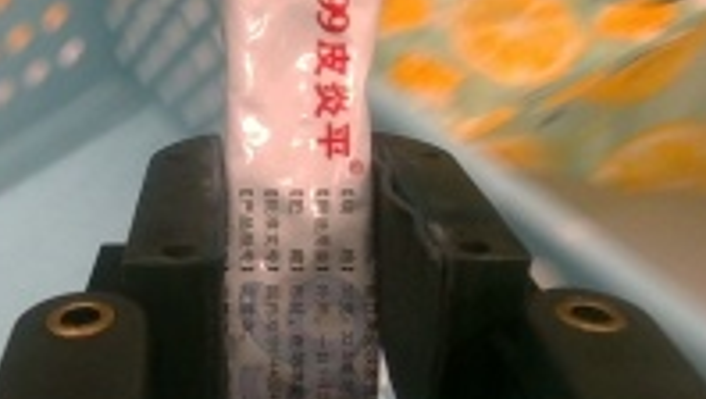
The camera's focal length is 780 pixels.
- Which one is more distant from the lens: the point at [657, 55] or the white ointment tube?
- the point at [657, 55]
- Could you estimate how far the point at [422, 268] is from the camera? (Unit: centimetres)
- around 8.9 centimeters
